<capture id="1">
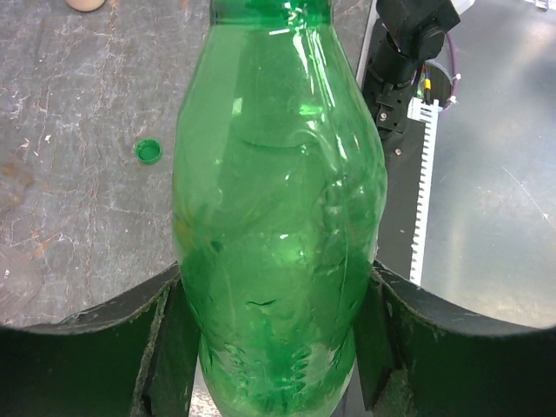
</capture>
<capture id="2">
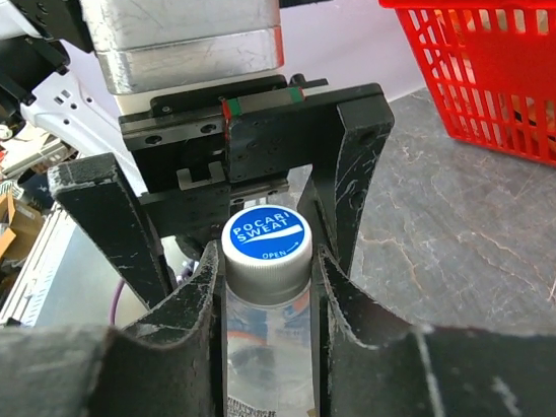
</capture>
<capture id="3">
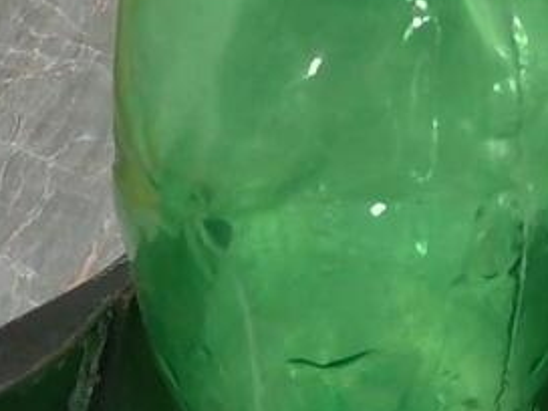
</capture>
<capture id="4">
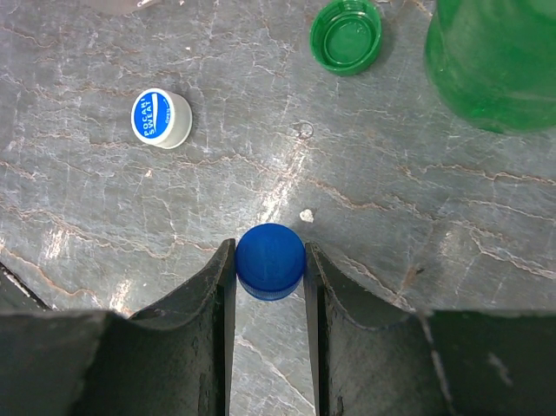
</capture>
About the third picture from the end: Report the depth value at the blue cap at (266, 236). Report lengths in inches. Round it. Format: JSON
{"estimate_in": 5}
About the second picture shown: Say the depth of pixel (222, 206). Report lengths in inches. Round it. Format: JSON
{"estimate_in": 8}
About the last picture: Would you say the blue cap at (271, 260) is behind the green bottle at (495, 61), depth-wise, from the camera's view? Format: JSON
{"estimate": true}
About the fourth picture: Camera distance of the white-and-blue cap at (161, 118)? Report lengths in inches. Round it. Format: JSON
{"estimate_in": 7}
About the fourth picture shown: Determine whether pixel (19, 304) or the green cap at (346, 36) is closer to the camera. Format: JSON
{"estimate": "green cap at (346, 36)"}
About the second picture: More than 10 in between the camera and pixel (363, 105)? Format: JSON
{"estimate": false}
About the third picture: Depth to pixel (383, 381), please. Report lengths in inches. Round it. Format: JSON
{"estimate_in": 3}
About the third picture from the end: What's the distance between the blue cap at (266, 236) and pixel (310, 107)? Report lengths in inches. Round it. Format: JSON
{"estimate_in": 2}
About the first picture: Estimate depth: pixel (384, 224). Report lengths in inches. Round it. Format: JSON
{"estimate_in": 17}
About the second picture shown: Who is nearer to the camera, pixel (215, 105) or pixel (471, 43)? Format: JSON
{"estimate": "pixel (215, 105)"}
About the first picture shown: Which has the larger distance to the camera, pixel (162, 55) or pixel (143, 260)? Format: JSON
{"estimate": "pixel (162, 55)"}
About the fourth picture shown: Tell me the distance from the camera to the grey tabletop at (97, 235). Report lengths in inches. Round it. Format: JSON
{"estimate_in": 9}
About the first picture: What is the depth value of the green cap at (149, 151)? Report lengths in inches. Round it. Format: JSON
{"estimate_in": 16}
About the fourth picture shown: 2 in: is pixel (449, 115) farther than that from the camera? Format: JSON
{"estimate": true}
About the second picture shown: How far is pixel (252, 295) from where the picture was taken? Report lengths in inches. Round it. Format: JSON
{"estimate_in": 5}
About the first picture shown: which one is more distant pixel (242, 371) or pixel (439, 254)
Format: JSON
{"estimate": "pixel (439, 254)"}
